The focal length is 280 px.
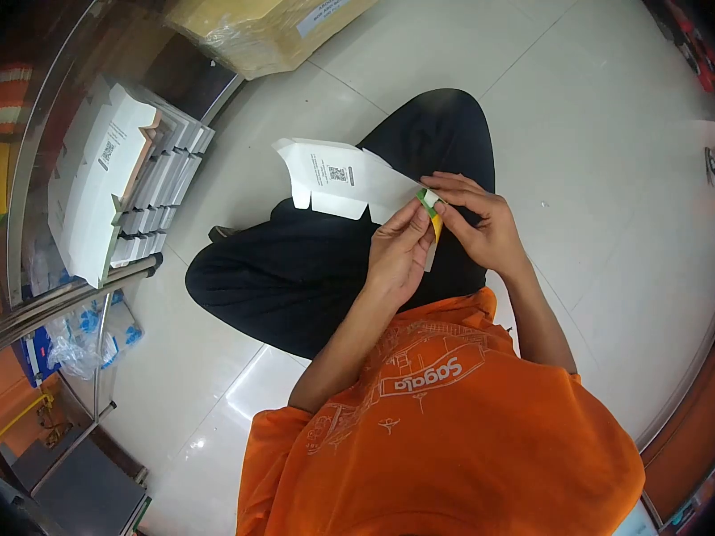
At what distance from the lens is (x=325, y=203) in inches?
18.93

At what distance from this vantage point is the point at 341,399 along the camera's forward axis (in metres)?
0.33

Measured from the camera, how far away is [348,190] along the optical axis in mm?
451

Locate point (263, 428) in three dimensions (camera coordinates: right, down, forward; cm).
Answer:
(-12.8, 21.8, 31.1)

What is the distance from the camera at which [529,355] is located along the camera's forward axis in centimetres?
30.9

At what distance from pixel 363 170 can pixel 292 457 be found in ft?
1.30

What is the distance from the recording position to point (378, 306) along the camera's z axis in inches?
12.63

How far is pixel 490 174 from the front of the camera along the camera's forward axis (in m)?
0.39

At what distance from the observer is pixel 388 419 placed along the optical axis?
8.88 inches

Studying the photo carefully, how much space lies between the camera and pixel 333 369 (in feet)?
1.10

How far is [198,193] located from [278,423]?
56.3 centimetres

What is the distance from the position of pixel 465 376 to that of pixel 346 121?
0.53 metres

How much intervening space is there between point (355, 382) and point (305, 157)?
348 mm

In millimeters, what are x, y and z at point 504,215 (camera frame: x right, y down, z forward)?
(153, -54, 252)

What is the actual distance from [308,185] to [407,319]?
287mm

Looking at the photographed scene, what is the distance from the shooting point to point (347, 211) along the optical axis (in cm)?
47.3

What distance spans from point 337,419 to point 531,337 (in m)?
0.27

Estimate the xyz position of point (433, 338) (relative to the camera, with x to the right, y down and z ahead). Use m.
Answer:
(0.086, 0.079, 0.296)
